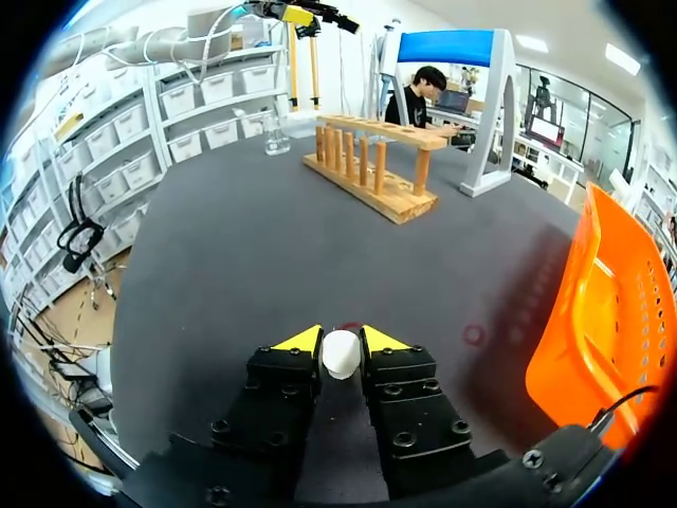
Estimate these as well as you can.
How much farther away does the point at (180, 271) sit than the white stopper seen at (340, 354), in centimetres? No need to be exact. Tell me briefly.
=> About 9 centimeters further away.
Is the point at (278, 175) further away from the camera than the point at (388, 274)? Reply YES or NO.
=> YES
closer one? the point at (452, 373) / the point at (226, 213)
Answer in a sentence.
=> The point at (452, 373) is in front.
Which is farther away in this picture, the point at (285, 160) or the point at (206, 411)? Answer in a sentence.
=> The point at (285, 160) is deeper.
